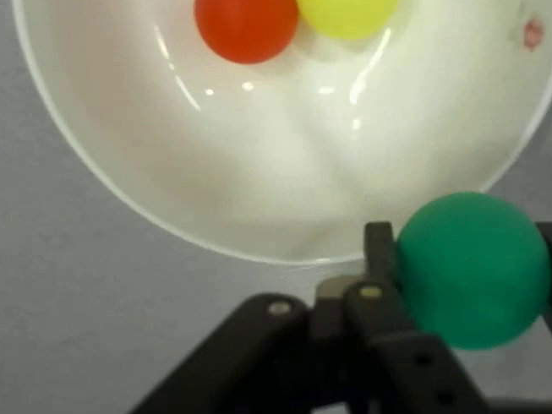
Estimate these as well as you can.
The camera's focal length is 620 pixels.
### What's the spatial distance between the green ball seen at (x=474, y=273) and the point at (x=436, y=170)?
~9.6 centimetres

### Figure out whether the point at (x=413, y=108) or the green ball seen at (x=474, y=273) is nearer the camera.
the green ball seen at (x=474, y=273)

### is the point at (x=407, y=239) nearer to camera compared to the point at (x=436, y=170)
yes

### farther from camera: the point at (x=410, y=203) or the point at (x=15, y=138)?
the point at (x=15, y=138)

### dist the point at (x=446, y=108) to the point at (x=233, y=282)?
~14.4 centimetres

